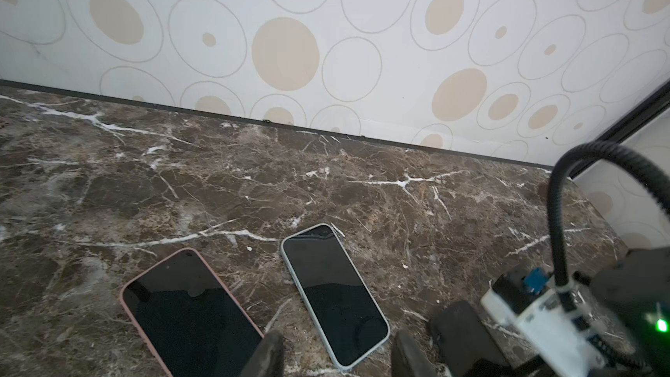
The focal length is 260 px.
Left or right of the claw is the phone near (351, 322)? Should be right.
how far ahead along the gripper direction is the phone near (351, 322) 0.139 m along the approach axis.
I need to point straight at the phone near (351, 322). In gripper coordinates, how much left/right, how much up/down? Move 0.019 m right and 0.157 m down.
